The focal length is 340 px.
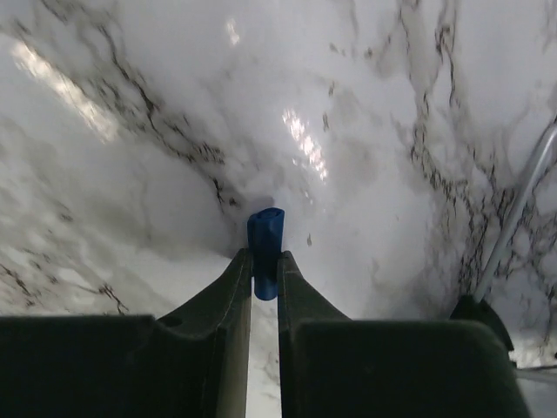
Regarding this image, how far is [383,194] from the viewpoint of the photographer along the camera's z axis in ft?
0.51

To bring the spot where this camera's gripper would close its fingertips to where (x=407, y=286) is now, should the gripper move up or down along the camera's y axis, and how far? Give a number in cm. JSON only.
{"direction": "down", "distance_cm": 2.2}

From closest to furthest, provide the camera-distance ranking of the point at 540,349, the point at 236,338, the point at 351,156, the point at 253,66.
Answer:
1. the point at 236,338
2. the point at 253,66
3. the point at 351,156
4. the point at 540,349

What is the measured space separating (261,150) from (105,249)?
0.240 ft

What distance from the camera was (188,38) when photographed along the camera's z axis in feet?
0.35

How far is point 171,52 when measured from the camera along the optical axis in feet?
0.35

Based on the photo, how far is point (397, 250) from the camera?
0.17 metres

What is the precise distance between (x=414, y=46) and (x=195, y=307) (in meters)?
0.12

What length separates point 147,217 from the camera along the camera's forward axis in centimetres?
13.2

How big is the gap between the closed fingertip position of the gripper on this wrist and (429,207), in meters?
0.08

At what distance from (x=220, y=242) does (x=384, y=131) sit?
0.270 feet

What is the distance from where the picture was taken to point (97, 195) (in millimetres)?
123

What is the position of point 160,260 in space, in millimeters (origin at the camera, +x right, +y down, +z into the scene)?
(-51, 20, 143)

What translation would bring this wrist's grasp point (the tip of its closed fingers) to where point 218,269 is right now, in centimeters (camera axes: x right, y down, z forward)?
(-2.1, 0.6, 0.3)

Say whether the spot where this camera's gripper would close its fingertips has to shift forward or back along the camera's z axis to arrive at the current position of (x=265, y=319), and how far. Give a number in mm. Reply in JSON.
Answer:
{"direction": "forward", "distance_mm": 25}

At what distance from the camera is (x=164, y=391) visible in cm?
4.9

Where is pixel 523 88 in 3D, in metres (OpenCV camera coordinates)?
(0.105, -0.054, 0.146)

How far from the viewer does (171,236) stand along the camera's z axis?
0.455 ft

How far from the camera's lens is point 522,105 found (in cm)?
15.1

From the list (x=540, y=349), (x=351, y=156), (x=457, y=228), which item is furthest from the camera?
(x=540, y=349)

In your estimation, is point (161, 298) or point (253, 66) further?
point (161, 298)

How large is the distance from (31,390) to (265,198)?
11.5 centimetres

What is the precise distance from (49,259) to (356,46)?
14.0 centimetres

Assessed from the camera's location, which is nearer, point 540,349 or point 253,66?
point 253,66

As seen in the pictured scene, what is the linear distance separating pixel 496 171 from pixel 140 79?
16.3 cm

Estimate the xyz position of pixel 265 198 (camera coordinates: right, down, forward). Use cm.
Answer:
(-0.6, -0.6, 14.1)
